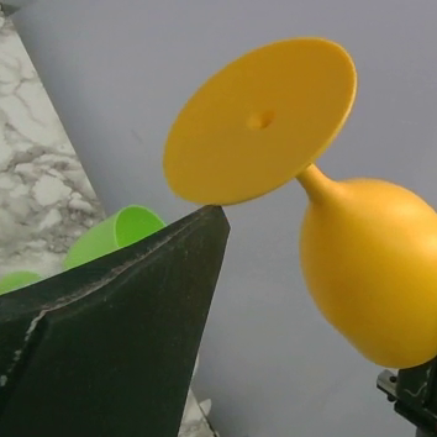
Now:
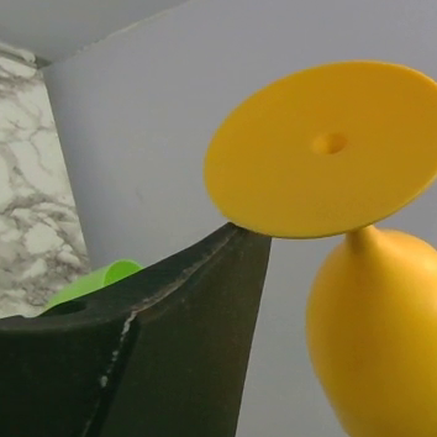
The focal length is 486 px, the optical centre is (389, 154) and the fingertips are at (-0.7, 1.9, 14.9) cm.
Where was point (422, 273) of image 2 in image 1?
[391, 214]
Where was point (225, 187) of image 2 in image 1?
[177, 171]
